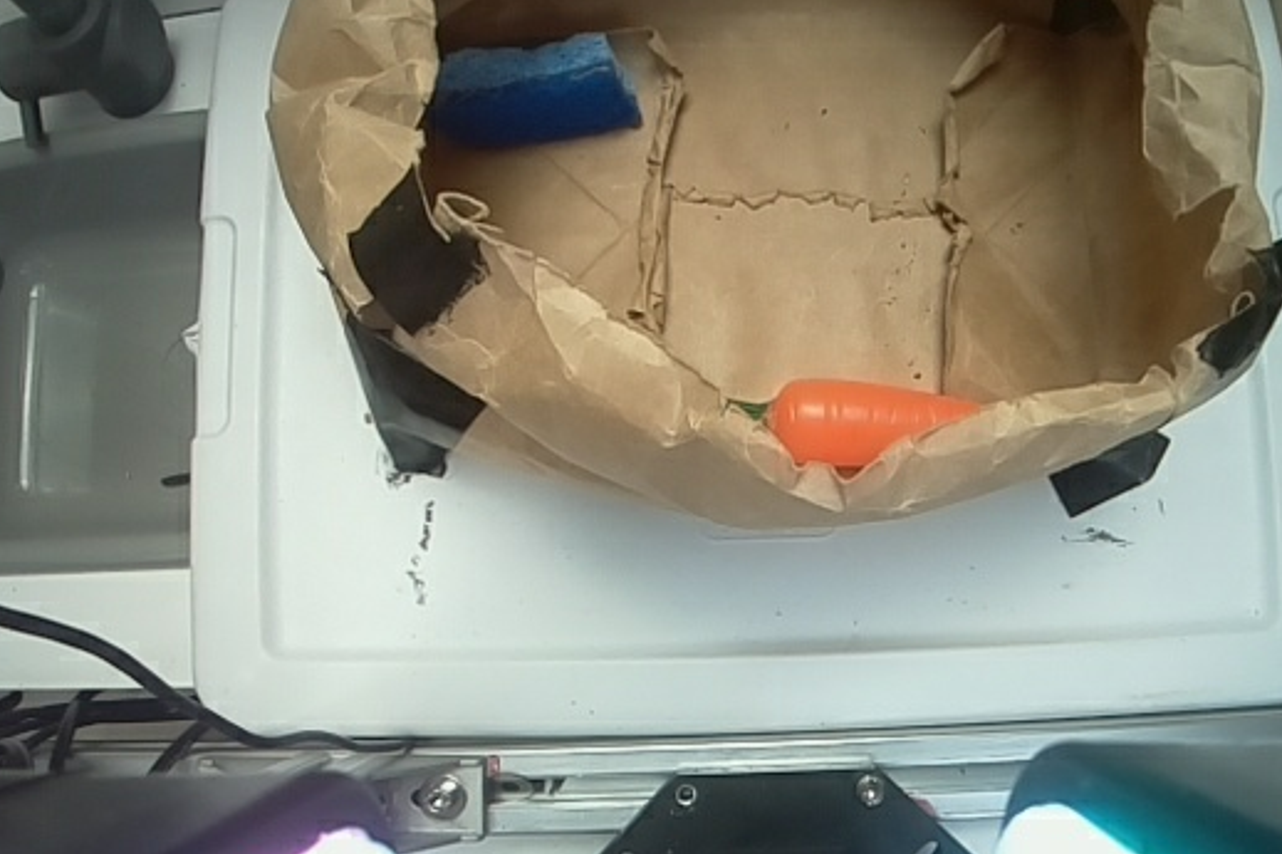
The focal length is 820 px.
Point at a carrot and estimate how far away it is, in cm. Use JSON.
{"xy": [862, 419], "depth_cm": 26.4}
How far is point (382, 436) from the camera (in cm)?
27.6
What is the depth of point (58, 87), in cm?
29.3
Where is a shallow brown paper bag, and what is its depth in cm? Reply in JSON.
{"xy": [567, 375], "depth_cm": 16.9}
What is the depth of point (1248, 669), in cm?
27.2
